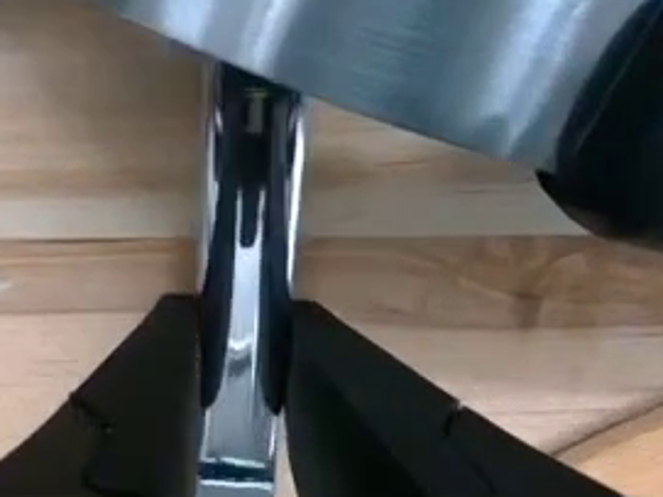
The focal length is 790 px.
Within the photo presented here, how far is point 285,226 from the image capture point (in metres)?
0.103

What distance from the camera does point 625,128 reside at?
8.2cm

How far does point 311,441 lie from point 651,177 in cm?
4.2

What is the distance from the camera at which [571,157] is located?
85 millimetres

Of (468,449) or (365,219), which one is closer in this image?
(468,449)

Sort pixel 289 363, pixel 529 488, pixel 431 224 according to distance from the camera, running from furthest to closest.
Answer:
pixel 431 224, pixel 289 363, pixel 529 488

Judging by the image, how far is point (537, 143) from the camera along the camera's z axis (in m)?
0.083

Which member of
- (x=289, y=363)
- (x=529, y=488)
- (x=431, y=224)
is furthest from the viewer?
(x=431, y=224)

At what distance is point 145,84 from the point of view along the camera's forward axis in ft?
0.332

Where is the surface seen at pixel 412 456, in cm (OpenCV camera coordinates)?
(0.6, 1.6, 6.6)

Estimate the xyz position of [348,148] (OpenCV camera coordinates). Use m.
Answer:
(0.002, -0.013, 0.105)

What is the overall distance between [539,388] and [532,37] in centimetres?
7.5

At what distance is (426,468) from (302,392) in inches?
0.94

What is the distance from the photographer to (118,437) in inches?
2.53

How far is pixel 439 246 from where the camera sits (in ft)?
0.387

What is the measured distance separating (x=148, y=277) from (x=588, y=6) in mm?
72

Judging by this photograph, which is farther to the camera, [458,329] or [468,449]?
[458,329]

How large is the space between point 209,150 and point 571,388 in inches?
2.90

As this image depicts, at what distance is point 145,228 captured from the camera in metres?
0.115

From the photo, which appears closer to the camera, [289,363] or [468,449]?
[468,449]

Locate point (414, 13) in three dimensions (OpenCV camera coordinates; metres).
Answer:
(0.007, -0.022, 0.075)

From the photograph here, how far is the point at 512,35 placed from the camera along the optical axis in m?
0.077
